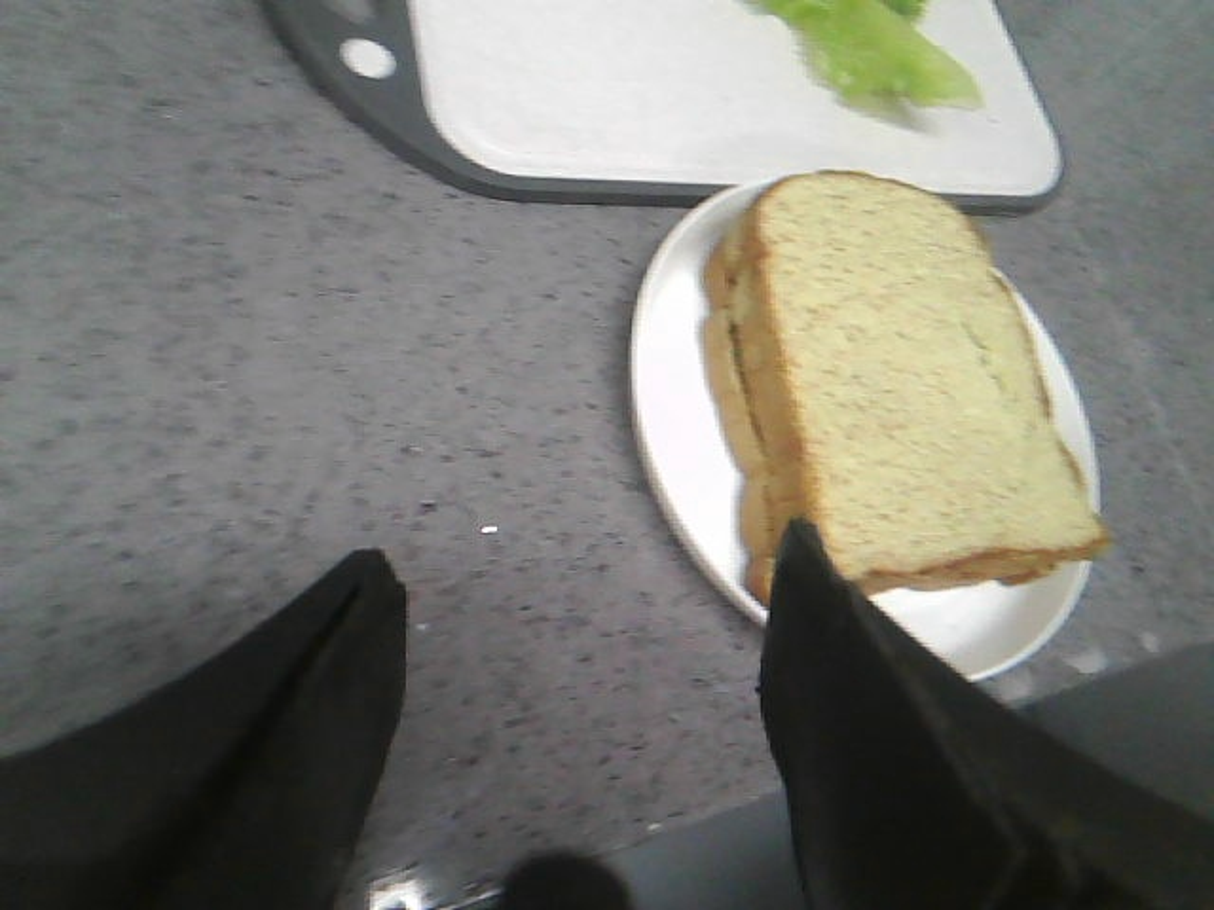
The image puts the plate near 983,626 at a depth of three hundred two millimetres.
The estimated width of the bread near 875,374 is one hundred nine millimetres.
